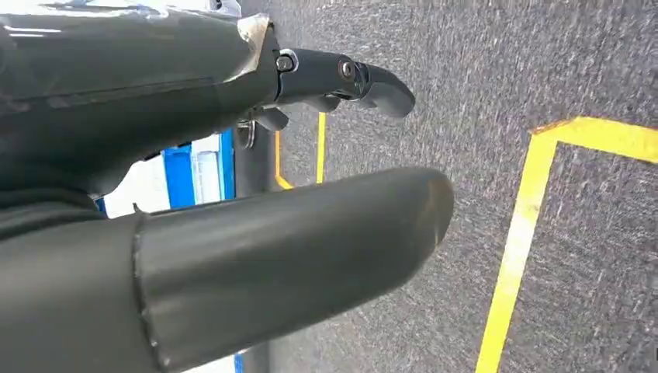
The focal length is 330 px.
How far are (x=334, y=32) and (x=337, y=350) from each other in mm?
964

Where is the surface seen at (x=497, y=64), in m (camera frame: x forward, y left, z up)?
(0.536, -0.265, 0.200)

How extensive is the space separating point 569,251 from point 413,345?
43.7 cm

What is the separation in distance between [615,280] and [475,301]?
23.4 cm

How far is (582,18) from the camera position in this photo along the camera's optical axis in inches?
17.09

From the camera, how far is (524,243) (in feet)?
1.75

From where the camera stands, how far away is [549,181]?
49.2cm

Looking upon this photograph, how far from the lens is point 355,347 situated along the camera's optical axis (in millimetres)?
984

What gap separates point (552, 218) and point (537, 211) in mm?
23

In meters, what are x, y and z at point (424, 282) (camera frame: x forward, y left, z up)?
(0.727, -0.196, -0.206)

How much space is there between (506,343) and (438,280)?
0.538 ft

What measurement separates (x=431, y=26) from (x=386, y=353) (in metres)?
0.78

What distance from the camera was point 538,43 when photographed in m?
0.48

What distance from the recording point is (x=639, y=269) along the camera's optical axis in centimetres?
41.6

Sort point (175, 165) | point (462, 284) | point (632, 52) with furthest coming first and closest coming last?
point (175, 165)
point (462, 284)
point (632, 52)

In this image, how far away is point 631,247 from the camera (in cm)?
42.1

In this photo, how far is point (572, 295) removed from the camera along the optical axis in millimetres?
484

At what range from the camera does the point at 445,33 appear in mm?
609

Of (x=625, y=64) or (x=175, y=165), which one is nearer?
(x=625, y=64)

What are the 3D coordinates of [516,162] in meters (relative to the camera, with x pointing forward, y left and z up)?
(0.530, -0.291, 0.042)

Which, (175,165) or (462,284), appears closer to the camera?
(462,284)

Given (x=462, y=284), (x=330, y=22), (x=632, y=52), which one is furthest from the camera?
(x=330, y=22)
